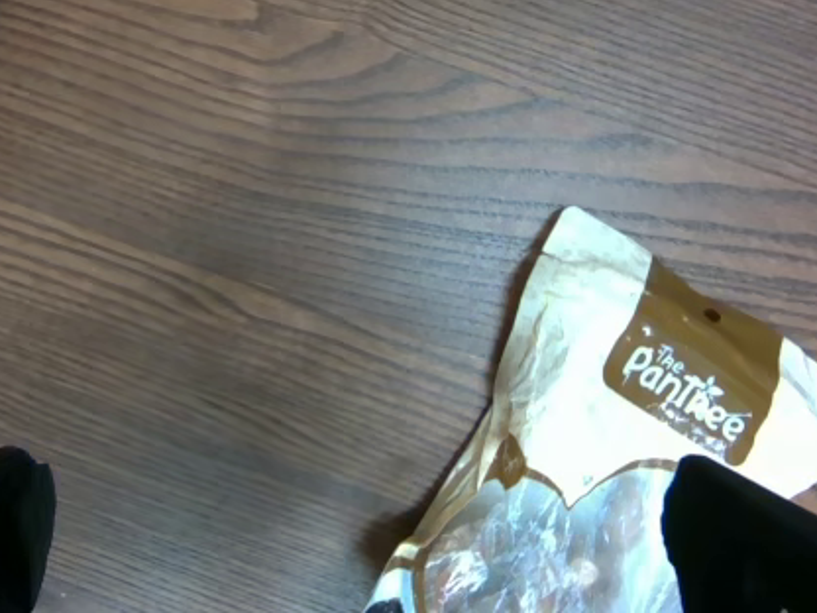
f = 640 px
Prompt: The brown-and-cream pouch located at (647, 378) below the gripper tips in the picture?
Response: no

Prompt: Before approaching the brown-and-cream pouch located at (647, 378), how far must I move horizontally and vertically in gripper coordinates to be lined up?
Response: right by 4.9 in; down by 3.3 in

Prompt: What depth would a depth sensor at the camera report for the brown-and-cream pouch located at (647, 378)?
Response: approximately 10.2 in

